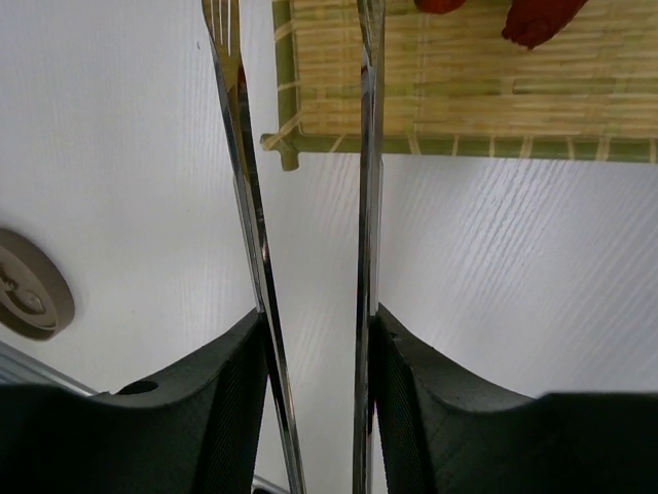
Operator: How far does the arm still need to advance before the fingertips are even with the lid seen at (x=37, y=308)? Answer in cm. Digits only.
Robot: 13.3
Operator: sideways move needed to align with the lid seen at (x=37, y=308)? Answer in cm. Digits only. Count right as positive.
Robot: -28.7
